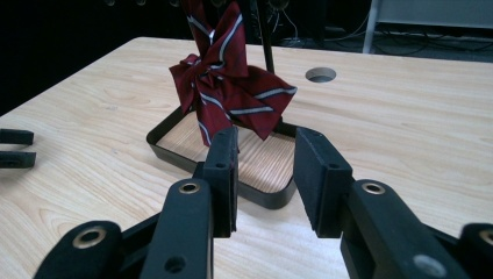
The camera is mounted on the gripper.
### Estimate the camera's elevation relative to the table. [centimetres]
The camera is 23.0 cm above the table.

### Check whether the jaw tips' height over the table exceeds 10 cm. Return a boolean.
True.

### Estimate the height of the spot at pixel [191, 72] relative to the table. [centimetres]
The spot at pixel [191, 72] is 11.5 cm above the table.

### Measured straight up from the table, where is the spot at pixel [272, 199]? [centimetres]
Relative to the table, the height of the spot at pixel [272, 199] is 2.2 cm.

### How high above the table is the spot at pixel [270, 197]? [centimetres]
Relative to the table, the height of the spot at pixel [270, 197] is 2.6 cm.

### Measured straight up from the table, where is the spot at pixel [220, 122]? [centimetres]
Relative to the table, the height of the spot at pixel [220, 122] is 6.7 cm.

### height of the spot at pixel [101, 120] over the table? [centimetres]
Relative to the table, the height of the spot at pixel [101, 120] is 0.0 cm.

